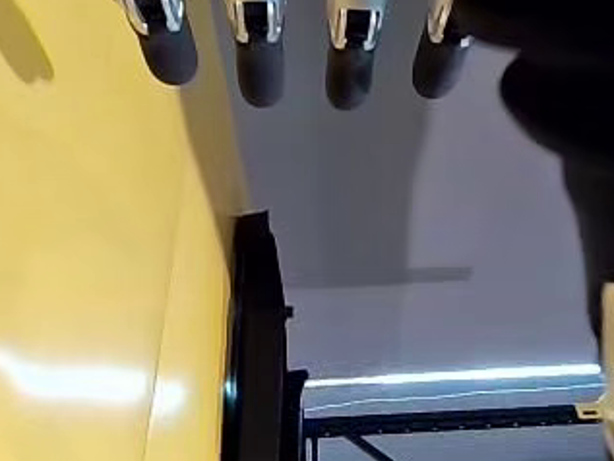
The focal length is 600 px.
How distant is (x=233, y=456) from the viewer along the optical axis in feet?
1.337

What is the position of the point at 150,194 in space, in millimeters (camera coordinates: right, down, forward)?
(-71, -16, 274)

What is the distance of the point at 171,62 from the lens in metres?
0.156

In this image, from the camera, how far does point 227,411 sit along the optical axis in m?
0.422

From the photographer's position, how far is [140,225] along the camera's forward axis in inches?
10.13

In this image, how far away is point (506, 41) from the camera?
62 millimetres

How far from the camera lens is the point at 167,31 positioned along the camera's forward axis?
144mm

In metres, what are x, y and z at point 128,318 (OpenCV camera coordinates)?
(-0.069, 0.034, 0.230)

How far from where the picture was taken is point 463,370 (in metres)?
1.387

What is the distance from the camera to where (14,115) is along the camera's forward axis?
15.4 centimetres

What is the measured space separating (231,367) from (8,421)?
307mm

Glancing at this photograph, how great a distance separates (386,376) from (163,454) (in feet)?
3.895

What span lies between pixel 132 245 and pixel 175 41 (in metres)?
0.113

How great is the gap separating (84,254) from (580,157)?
0.545 feet

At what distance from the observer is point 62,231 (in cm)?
17.9

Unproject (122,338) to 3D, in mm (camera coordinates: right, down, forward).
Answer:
(-69, 40, 224)
